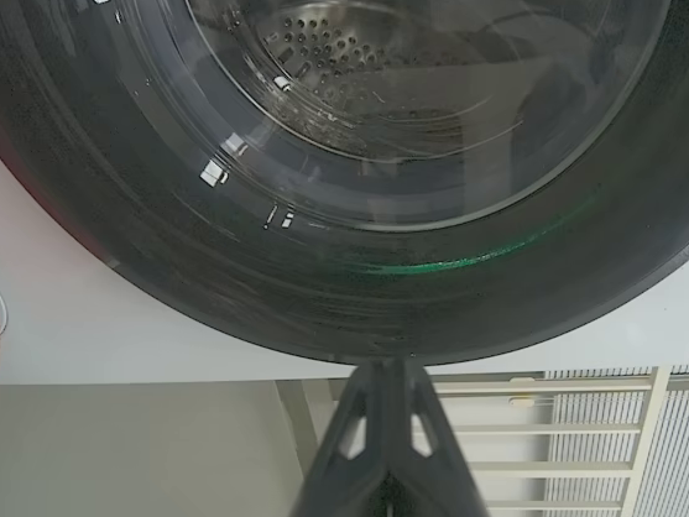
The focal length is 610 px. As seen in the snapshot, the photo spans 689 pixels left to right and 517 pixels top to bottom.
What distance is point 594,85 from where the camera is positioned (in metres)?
0.368

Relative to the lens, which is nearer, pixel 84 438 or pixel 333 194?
pixel 333 194

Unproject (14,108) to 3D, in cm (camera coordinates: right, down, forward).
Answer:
(-19.3, -8.8, 37.6)

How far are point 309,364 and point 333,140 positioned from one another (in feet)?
0.643

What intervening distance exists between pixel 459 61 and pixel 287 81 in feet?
0.385

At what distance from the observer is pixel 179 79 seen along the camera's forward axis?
16.56 inches

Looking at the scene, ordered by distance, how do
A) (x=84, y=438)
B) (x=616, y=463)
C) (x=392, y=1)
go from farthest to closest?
(x=616, y=463)
(x=84, y=438)
(x=392, y=1)

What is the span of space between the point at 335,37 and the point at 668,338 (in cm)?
34.9

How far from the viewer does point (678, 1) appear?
0.326 metres

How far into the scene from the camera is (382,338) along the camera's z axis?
0.433 m

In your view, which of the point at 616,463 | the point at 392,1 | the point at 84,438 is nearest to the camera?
the point at 392,1

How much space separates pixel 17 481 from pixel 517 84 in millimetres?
702

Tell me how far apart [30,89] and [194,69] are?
0.102m

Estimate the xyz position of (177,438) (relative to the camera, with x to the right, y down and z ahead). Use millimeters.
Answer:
(-308, 341, 1121)

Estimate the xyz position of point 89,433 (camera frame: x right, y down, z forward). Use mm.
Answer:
(-361, 252, 861)

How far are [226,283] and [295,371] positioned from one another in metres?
0.137

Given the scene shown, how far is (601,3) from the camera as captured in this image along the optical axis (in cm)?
35.5

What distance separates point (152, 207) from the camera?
0.406 metres

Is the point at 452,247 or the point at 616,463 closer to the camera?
the point at 452,247

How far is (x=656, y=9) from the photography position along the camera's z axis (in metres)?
0.336

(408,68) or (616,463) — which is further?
(616,463)

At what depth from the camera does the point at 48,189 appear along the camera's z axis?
401 mm

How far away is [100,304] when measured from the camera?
0.511 meters
